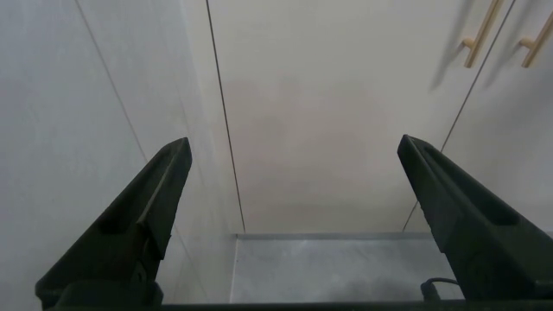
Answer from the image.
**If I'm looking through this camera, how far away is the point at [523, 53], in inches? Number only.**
16.2

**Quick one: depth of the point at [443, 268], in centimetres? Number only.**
73.3

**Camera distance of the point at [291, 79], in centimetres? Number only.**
43.5

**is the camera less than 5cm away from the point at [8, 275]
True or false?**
false

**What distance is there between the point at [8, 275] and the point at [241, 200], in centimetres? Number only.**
51.6

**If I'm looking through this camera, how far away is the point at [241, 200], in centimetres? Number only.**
63.0

